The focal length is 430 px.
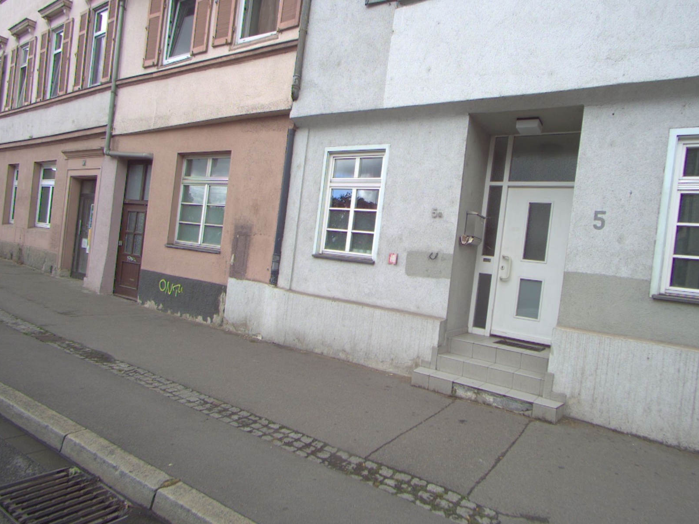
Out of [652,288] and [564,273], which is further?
[564,273]

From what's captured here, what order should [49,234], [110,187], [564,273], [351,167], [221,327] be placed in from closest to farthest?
[564,273] < [351,167] < [221,327] < [110,187] < [49,234]

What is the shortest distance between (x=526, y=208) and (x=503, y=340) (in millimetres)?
1817

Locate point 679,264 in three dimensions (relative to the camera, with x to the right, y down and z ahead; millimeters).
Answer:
(3392, 26, 4214)

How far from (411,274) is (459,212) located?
3.37 ft

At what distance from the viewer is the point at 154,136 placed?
31.0 feet

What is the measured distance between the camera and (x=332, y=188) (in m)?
6.95

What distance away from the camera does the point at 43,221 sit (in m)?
13.4

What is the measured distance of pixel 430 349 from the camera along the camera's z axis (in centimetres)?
544

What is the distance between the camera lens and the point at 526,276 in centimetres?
588

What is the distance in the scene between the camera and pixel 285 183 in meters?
7.22

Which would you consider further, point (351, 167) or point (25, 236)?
point (25, 236)

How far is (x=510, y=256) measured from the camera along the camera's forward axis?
5964 mm

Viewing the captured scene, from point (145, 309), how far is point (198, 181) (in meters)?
2.73

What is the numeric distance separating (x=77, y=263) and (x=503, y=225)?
10911 millimetres

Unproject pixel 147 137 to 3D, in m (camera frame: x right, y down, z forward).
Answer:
(-4.30, -2.55, 9.60)

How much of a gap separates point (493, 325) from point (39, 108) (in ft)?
46.0

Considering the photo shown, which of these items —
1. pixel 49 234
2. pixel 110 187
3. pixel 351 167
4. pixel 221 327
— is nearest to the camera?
pixel 351 167

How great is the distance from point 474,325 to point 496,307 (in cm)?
41

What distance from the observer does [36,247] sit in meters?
12.8

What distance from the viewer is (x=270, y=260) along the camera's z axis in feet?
24.1

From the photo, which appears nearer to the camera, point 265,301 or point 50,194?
point 265,301

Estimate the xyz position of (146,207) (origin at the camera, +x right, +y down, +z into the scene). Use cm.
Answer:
(-450, -117, 996)
